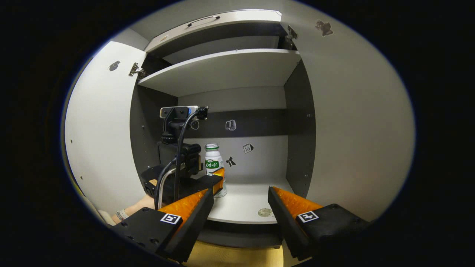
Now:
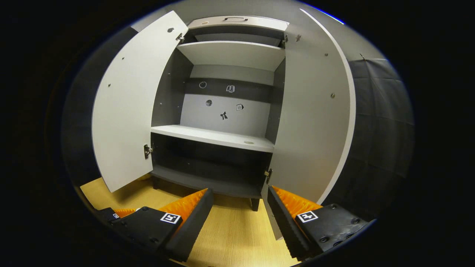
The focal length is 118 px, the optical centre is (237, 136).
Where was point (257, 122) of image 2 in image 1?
[275, 164]
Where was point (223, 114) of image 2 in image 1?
[229, 160]
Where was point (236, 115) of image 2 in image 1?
[246, 159]
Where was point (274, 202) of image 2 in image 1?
on the gripper
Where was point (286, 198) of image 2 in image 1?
on the gripper
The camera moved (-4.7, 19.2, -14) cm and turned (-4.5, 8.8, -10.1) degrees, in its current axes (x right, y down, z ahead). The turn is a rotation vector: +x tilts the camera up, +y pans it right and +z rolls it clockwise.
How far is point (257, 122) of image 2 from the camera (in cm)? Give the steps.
Same point in image 1: (275, 164)
Lens distortion: too large to triangulate
Depth by eye ≈ 61.2 cm
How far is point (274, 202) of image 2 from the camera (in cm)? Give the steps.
Same point in image 1: it moves with the camera, so can't triangulate
Depth by eye ≈ 10.7 cm
